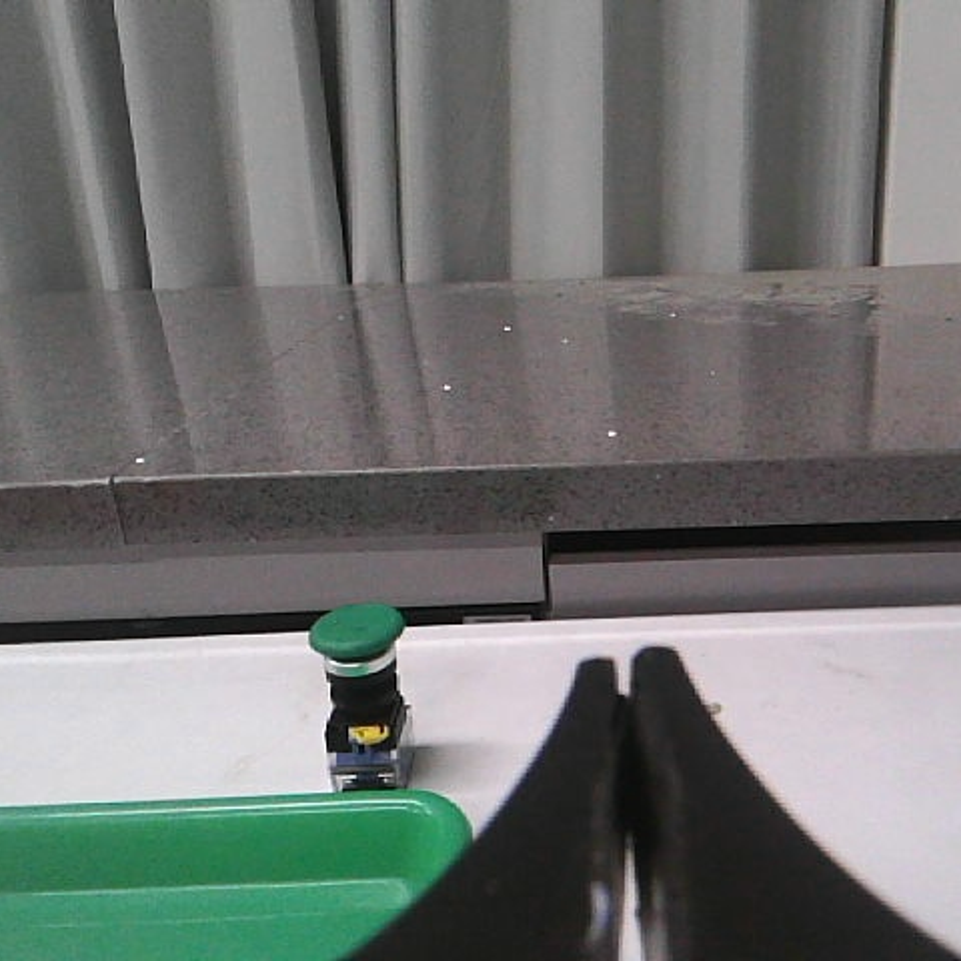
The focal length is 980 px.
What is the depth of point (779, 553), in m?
0.563
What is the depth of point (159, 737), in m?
0.473
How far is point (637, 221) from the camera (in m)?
1.135
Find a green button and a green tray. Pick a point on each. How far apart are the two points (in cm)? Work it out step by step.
Green button: pixel (355, 631), depth ≈ 40.9 cm
Green tray: pixel (285, 875), depth ≈ 38.1 cm
Difference across the image ≈ 9.0 cm
Depth difference = 40.9 - 38.1 = 2.8 cm
Total distance = √(difference across the image² + depth difference²) = √(9.0² + 2.8²) = 9.4 cm
